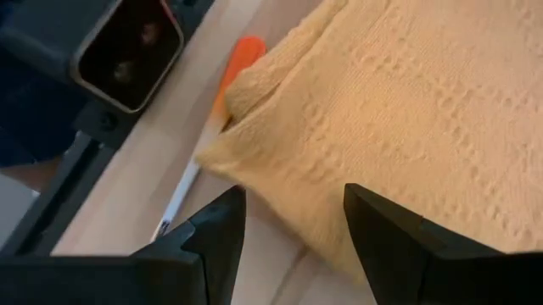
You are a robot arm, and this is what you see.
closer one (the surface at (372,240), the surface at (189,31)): the surface at (372,240)
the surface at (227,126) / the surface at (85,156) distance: 0.07 meters
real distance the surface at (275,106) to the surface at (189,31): 0.06 meters
